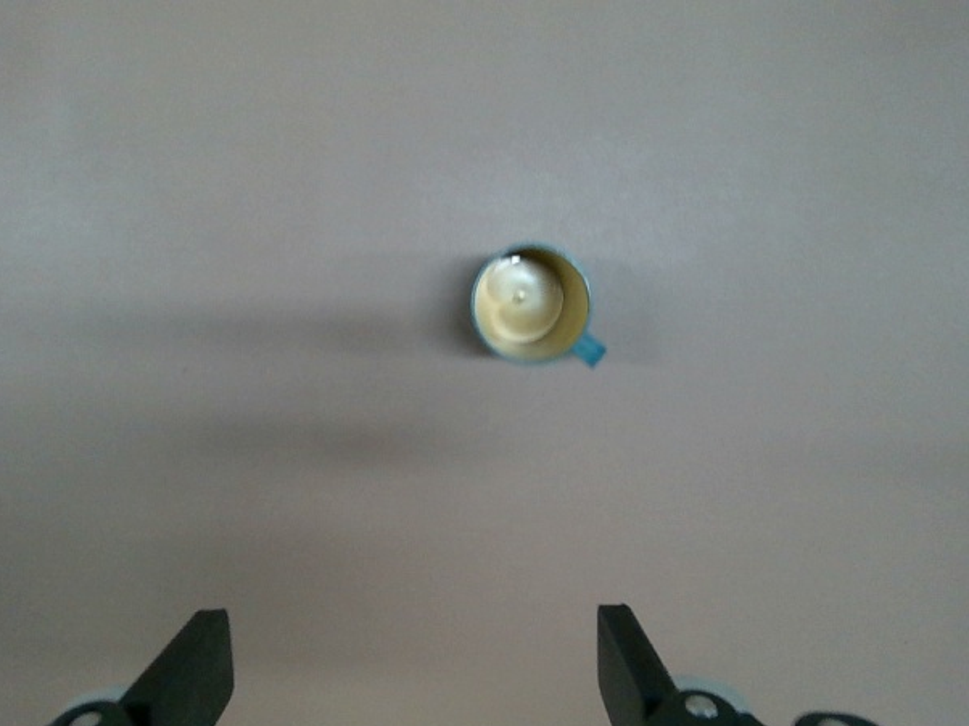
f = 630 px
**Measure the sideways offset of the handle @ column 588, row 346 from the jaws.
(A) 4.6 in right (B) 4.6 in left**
A

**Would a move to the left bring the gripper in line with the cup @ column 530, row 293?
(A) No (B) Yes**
A

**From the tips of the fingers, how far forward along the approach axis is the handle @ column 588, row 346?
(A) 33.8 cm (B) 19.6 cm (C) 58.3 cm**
A

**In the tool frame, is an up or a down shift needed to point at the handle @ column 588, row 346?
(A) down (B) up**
B

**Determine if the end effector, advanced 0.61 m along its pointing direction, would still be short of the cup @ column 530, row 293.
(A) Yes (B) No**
B

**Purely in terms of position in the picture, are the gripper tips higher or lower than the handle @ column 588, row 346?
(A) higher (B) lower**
B

